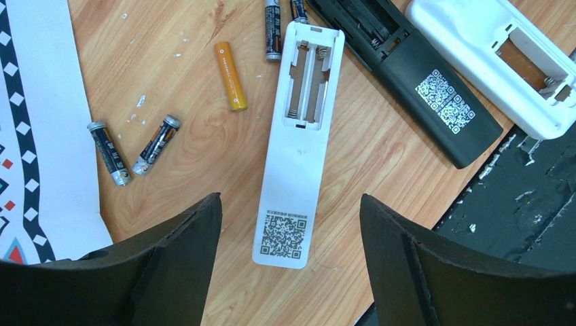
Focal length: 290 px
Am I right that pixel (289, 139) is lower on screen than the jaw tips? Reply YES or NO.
NO.

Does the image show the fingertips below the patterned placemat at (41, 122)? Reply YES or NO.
YES.

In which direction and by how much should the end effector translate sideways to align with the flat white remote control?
For the flat white remote control: 0.2in right.

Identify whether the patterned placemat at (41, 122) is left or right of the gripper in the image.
Easy: left.

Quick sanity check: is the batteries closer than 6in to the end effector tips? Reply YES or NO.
YES

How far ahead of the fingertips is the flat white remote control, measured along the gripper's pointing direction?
1.4in forward.

